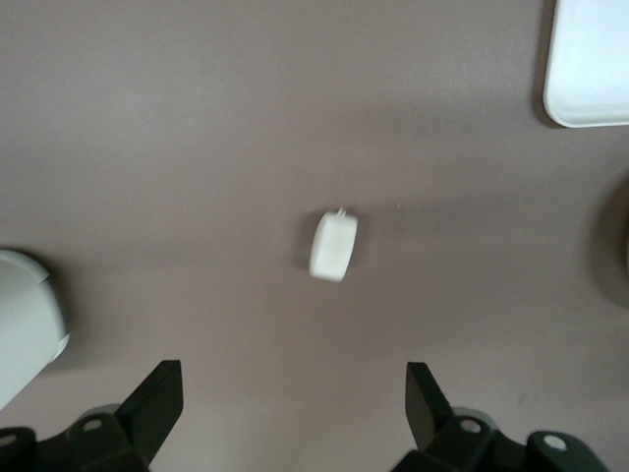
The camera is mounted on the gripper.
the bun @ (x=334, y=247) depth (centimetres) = 36.8
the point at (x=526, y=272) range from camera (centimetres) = 43.0
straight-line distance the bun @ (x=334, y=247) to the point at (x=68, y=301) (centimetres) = 29.9
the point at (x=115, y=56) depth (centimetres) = 33.8
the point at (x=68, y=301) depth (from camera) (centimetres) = 41.3
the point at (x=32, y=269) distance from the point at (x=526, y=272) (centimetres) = 52.8
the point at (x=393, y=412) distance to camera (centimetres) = 48.6
